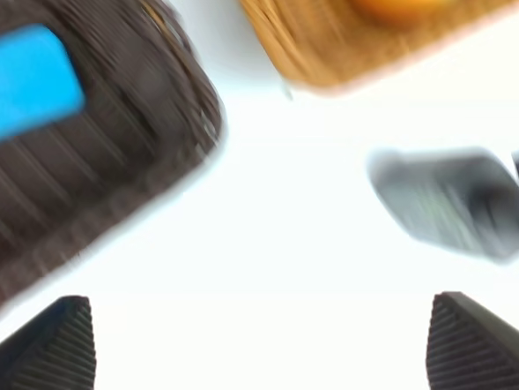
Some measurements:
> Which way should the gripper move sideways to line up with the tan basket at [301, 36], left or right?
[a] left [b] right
b
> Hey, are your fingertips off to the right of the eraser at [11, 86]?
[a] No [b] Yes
b
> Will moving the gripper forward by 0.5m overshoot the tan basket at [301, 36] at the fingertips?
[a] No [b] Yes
b
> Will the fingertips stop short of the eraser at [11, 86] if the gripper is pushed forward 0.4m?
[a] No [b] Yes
a
